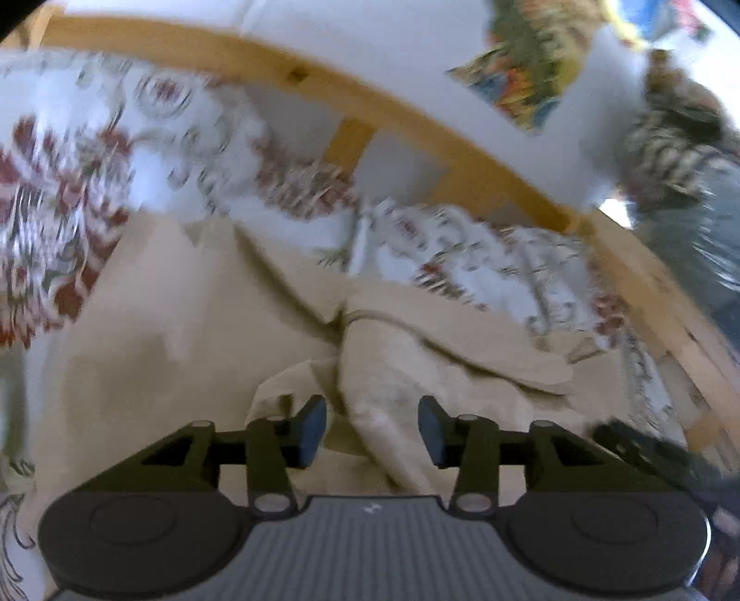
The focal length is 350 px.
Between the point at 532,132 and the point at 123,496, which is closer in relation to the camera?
the point at 123,496

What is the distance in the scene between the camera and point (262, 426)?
9.4cm

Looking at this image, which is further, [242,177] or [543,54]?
[543,54]

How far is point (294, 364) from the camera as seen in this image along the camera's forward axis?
0.748ft

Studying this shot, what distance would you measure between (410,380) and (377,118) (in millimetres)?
372

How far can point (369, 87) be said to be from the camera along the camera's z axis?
1.234 feet

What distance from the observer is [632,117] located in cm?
48.6

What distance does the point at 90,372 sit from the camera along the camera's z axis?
0.129 m

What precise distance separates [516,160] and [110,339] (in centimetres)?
67.4

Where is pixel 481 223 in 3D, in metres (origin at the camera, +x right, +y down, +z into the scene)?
(0.164, -0.149, 0.497)

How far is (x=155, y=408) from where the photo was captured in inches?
5.83

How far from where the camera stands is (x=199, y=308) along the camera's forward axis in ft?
0.675

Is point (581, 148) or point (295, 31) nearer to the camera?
point (295, 31)

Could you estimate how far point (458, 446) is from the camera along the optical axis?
95mm

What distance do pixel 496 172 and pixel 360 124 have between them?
24.5 centimetres

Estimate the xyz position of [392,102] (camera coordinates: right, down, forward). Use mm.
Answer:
(24, -294, 397)

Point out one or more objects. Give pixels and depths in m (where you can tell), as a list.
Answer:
- floral bedspread (56, 185)
- large beige garment (194, 324): 0.198 m

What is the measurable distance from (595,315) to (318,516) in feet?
1.723
